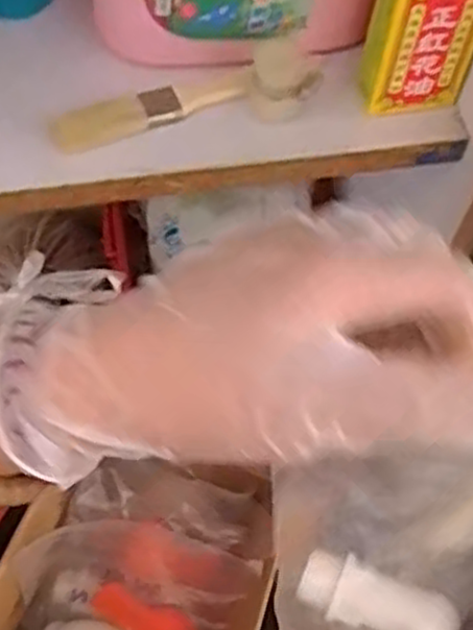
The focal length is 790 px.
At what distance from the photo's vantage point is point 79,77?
0.489 metres

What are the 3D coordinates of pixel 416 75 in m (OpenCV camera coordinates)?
(0.092, -0.120, 0.449)

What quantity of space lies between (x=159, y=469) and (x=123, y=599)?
2.85 inches

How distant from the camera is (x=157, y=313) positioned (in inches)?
8.96

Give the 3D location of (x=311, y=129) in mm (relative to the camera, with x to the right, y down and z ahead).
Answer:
(40, -98, 468)

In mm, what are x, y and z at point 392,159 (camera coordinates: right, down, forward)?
(85, -82, 466)

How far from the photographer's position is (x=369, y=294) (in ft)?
0.735

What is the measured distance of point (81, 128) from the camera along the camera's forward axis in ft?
1.460

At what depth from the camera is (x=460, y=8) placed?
418 mm

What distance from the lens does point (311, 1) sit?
1.492ft

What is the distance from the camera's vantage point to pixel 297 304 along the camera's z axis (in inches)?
8.59

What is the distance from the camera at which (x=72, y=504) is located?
16.11 inches

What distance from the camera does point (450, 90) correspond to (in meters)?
0.465
